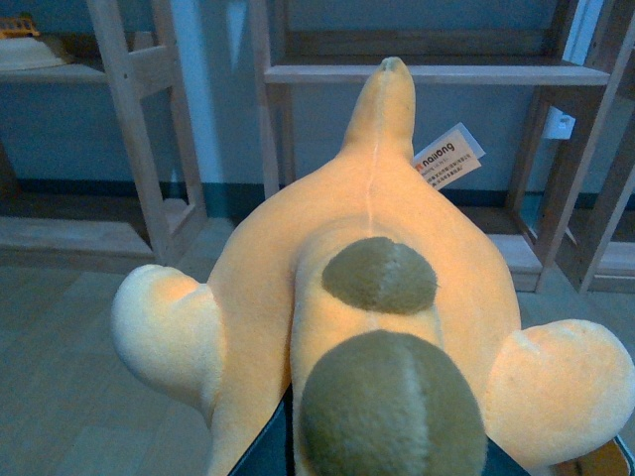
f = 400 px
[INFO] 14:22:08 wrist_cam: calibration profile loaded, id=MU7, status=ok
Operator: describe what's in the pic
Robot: A light orange stuffed toy with dark greenish patches and a white tag is held up close to the camera, with wooden shelves against a blue wall behind it.
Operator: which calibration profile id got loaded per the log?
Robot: The log shows calibration profile MU7 was loaded.
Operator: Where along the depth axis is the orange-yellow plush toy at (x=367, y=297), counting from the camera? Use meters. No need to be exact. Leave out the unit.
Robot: 0.07
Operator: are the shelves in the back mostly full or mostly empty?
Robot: mostly empty
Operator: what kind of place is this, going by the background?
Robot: a room with wooden shelving along a wall
